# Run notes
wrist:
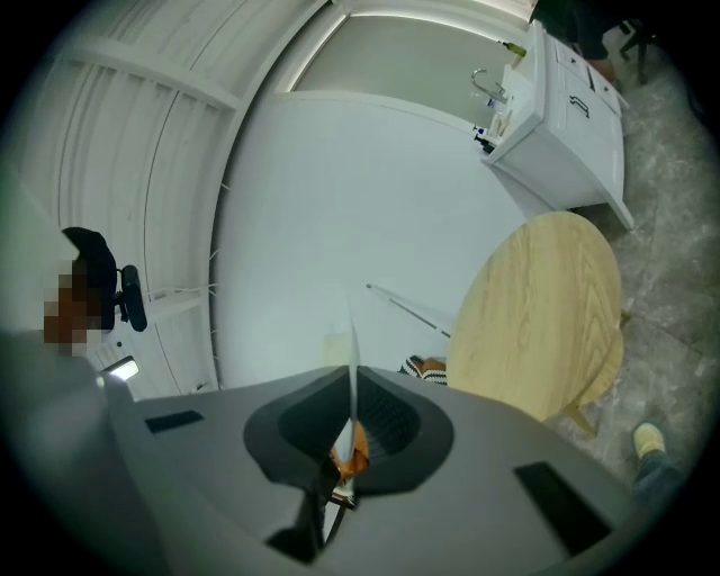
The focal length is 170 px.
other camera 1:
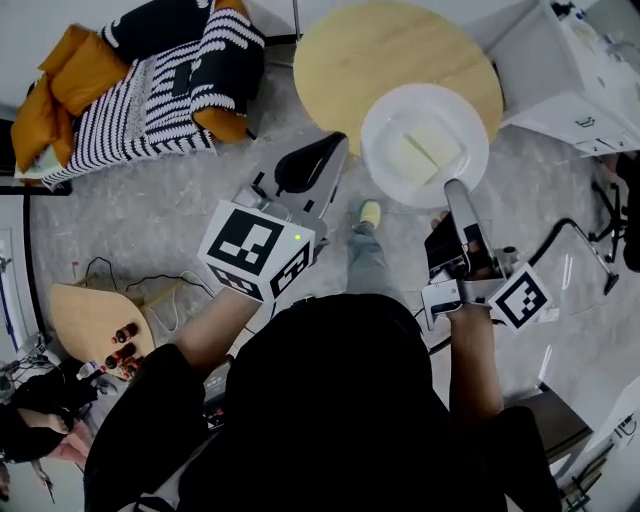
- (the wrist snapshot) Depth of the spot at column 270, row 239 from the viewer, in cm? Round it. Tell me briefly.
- Approximately 116cm.
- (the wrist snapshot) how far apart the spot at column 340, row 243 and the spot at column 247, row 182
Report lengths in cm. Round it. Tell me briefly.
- About 98cm apart.
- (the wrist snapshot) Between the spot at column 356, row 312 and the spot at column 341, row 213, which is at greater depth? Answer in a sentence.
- The spot at column 356, row 312 is farther.
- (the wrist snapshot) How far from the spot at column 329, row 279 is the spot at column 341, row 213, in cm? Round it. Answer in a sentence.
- The distance is about 43cm.
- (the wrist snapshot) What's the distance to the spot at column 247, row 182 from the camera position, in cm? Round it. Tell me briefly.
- Looks like 110cm.
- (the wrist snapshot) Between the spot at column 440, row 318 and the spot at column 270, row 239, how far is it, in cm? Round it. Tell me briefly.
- Roughly 131cm.
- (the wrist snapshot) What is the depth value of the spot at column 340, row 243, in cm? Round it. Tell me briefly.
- Somewhere near 104cm.
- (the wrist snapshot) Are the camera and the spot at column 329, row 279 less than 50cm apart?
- No.
